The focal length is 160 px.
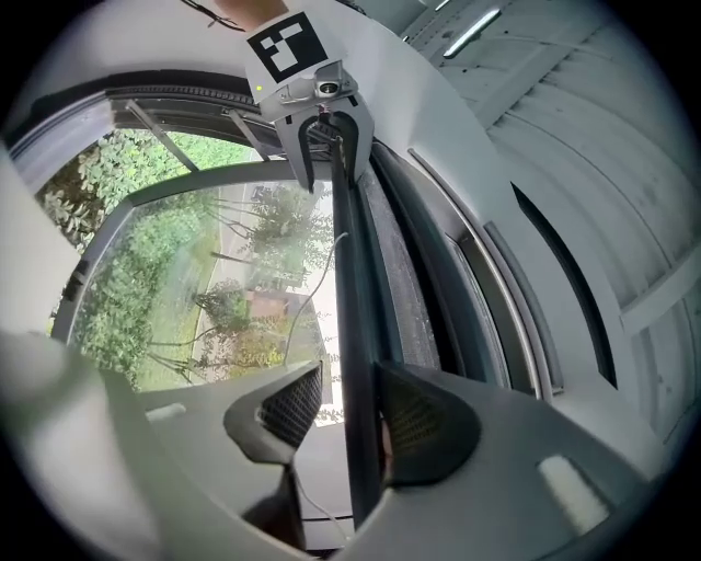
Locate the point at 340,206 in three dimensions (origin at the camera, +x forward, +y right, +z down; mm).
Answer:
(147, -9, -70)

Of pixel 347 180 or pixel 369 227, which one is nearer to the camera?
pixel 369 227

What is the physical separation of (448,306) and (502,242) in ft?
2.49

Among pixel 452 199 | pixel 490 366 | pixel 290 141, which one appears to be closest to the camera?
pixel 490 366

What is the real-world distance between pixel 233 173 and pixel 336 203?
0.41 m

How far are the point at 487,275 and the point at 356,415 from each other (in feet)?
2.55

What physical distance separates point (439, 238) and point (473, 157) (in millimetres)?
486

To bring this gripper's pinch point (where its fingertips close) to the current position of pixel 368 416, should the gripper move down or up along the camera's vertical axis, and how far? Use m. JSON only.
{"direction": "down", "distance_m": 0.024}

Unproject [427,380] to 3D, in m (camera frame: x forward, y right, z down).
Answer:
(0.064, 0.035, 0.045)

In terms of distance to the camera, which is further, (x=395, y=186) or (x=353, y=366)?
(x=395, y=186)

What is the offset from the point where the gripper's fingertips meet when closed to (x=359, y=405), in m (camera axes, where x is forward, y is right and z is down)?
(-0.024, 0.013, 0.019)

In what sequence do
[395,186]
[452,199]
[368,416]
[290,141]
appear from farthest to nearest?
[452,199]
[395,186]
[290,141]
[368,416]

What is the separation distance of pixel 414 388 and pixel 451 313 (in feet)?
0.32

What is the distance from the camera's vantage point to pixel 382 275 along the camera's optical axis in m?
0.13

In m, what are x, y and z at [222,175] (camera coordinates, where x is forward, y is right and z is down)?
(0.335, -0.340, -0.282)

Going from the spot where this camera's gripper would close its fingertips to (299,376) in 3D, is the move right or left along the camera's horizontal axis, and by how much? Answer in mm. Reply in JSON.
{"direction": "left", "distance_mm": 19}

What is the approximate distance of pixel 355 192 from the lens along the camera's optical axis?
0.559 feet

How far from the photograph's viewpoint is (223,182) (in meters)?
0.34

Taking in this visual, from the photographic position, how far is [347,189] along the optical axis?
0.536 feet

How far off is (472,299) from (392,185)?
18.1 cm

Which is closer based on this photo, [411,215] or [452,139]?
[411,215]

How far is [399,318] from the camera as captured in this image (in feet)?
0.38

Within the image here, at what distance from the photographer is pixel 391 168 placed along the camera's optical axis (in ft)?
0.79

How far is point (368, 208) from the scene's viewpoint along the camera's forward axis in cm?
15.6

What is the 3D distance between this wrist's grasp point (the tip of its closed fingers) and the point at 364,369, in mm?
20

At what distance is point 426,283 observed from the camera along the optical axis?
0.512 ft

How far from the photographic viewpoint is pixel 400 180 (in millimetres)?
219
